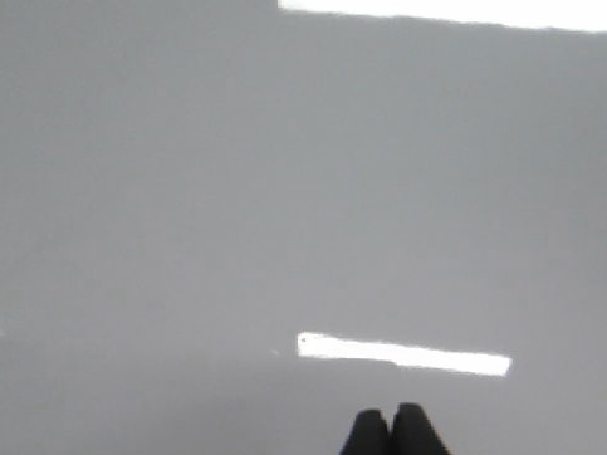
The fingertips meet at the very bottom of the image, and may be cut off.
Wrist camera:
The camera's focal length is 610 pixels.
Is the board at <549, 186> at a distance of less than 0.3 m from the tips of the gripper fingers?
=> yes
